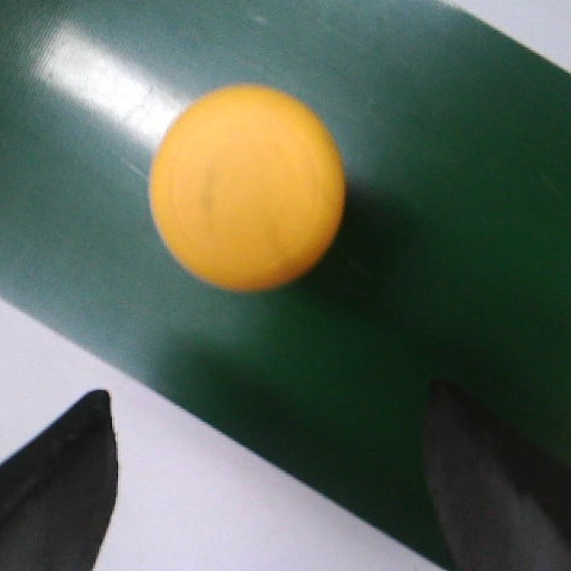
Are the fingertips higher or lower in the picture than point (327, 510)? higher
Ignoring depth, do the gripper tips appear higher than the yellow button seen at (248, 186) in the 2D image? no
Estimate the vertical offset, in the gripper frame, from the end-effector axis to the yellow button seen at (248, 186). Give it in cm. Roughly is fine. up by 5
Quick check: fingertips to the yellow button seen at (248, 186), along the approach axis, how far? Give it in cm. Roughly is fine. 1
